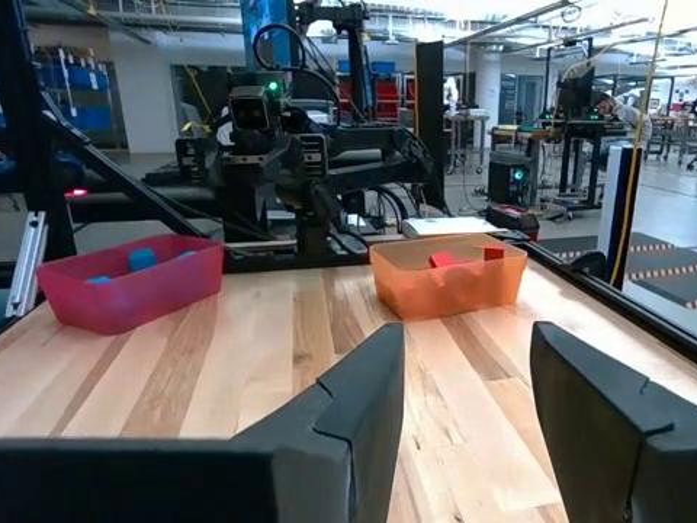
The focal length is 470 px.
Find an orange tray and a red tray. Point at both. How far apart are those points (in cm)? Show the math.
Orange tray: at (427, 292), depth ~ 57.2 cm
Red tray: at (103, 307), depth ~ 51.4 cm
Gap across the image ~ 35.9 cm
Depth gap = 57.2 - 51.4 = 5.8 cm
Total distance = sqrt(gap across the image**2 + depth gap**2) = sqrt(35.9**2 + 5.8**2) = 36.4 cm
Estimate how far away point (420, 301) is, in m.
0.571
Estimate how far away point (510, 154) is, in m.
4.565
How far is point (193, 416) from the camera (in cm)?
37.5
